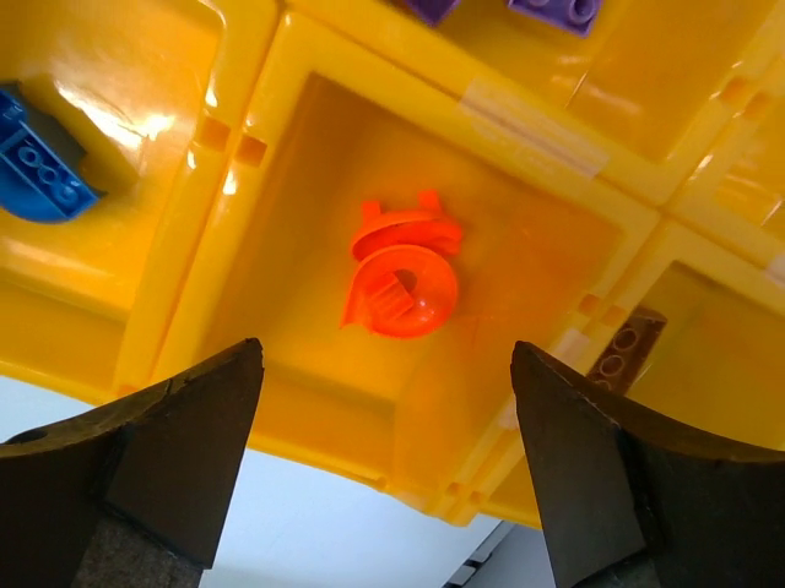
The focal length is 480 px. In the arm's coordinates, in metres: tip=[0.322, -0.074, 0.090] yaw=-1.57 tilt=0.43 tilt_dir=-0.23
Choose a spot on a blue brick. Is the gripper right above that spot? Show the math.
Blue brick: pixel (37, 153)
Going straight down, the gripper lands at: (375, 271)
Gap right in the picture ≈ -0.118 m
Gap up in the picture ≈ 0.052 m
Picture right, in the arm's axes = (cos(yaw), sin(yaw)) = (cos(-1.57), sin(-1.57)) = (0.001, -1.000)
Picture up, in the arm's axes = (-sin(yaw), cos(yaw)) = (1.000, 0.001)
Move = gap right × picture right + gap up × picture up = -0.118 × (0.001, -1.000) + 0.052 × (1.000, 0.001) = (0.052, 0.118) m
New position = tip + move = (0.322, -0.074) + (0.052, 0.118) = (0.374, 0.044) m
Distance to move = √(0.052² + 0.118²) = 0.129 m
Lined up (within 0.02 m)? 0.129 ≥ 0.02, so no
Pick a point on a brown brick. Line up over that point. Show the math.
Brown brick: pixel (623, 349)
Going straight down, the gripper lands at: (375, 271)
Gap right in the picture ≈ 0.124 m
Gap up in the picture ≈ -0.051 m
Picture right, in the arm's axes = (cos(yaw), sin(yaw)) = (cos(-1.57), sin(-1.57)) = (0.001, -1.000)
Picture up, in the arm's axes = (-sin(yaw), cos(yaw)) = (1.000, 0.001)
Move = gap right × picture right + gap up × picture up = 0.124 × (0.001, -1.000) + (-0.051) × (1.000, 0.001) = (-0.051, -0.124) m
New position = tip + move = (0.322, -0.074) + (-0.051, -0.124) = (0.271, -0.198) m
Distance to move = √((-0.051)² + (-0.124)²) = 0.134 m
Lined up before the move (within 0.02 m)? 0.134 ≥ 0.02, so no
